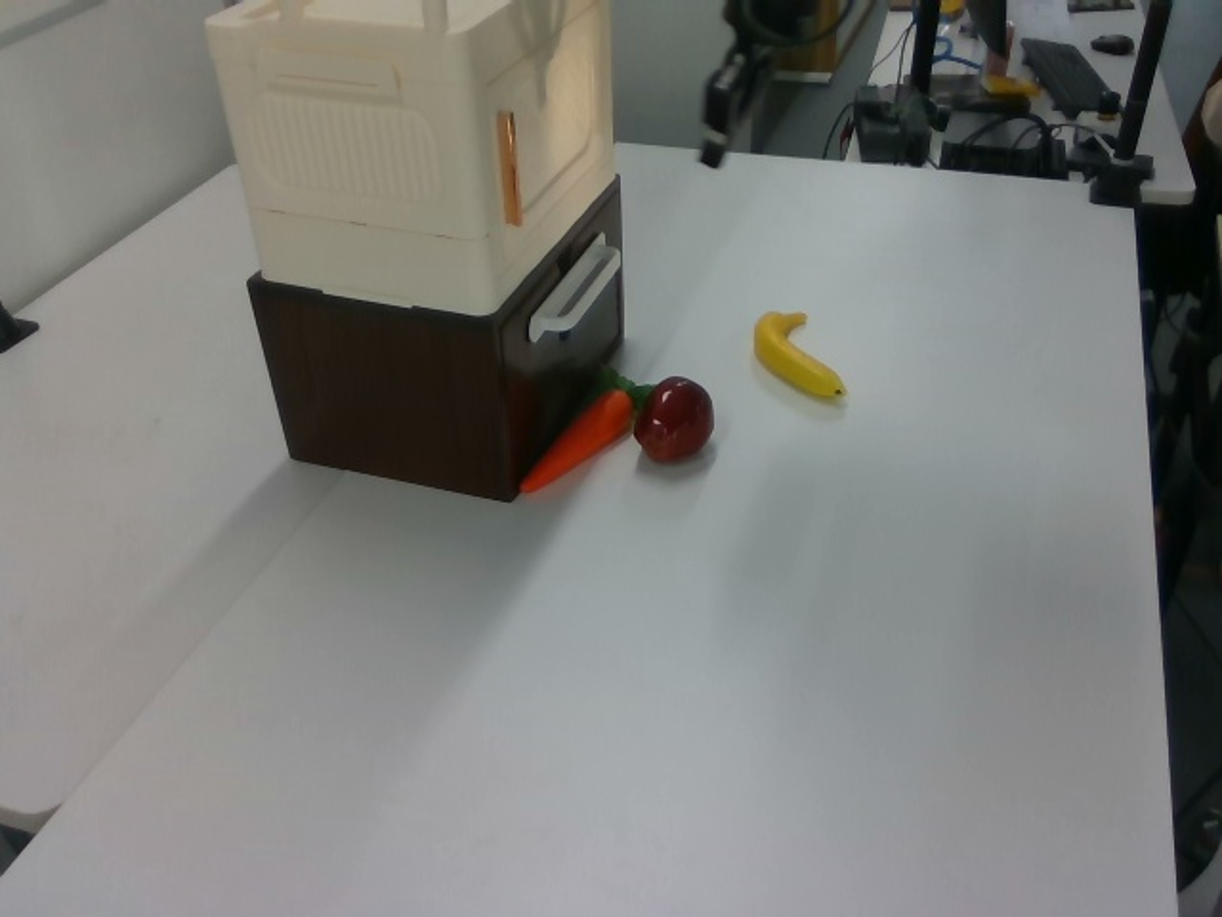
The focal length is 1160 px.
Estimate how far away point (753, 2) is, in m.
0.970
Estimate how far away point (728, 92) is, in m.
0.990
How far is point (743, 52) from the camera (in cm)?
99.2
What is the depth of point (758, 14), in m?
0.971
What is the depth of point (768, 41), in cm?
98.3
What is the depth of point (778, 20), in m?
0.971
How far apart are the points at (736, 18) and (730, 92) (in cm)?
6.2
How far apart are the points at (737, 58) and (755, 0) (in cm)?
4.8
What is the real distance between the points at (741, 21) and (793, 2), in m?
0.045
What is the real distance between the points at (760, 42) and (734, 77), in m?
0.035
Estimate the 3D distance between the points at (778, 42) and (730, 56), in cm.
4.1
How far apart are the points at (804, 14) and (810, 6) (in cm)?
0.7
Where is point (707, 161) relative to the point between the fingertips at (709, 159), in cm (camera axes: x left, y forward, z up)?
0.2, -0.6, -0.3
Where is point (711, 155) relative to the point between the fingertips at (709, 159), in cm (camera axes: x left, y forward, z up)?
0.0, -1.8, -0.1
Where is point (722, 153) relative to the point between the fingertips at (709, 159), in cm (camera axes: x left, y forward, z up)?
-1.1, -1.6, 0.1
